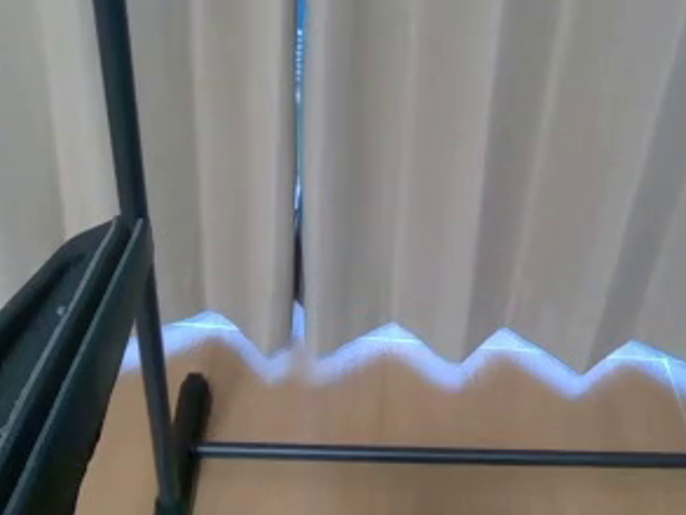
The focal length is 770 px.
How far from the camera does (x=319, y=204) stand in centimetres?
93.0

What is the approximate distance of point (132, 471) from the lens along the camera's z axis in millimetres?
973

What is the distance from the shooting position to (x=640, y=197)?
0.90 meters

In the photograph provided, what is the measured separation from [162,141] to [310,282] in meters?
0.26

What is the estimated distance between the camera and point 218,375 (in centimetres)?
109.3

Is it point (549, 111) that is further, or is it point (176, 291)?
point (176, 291)

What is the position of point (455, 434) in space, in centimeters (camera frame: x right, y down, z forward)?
(15.1, 23.7, 102.1)

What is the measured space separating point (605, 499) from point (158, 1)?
790 mm

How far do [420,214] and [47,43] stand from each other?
48.0 cm

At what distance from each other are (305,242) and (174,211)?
0.609 feet

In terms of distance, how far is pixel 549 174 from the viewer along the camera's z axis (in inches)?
36.78

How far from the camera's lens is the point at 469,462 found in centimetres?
96.8

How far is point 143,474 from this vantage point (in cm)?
96.6

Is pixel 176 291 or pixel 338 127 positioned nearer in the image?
pixel 338 127

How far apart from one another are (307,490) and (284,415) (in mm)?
133

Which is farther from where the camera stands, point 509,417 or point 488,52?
point 509,417

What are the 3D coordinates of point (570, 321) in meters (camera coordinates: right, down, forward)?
(0.312, 0.087, 1.042)

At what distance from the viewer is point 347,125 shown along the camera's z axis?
0.88 metres

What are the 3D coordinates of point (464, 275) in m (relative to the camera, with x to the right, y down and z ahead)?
(0.158, 0.021, 0.993)

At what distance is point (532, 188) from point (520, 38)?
208mm

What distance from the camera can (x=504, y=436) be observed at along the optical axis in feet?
3.35
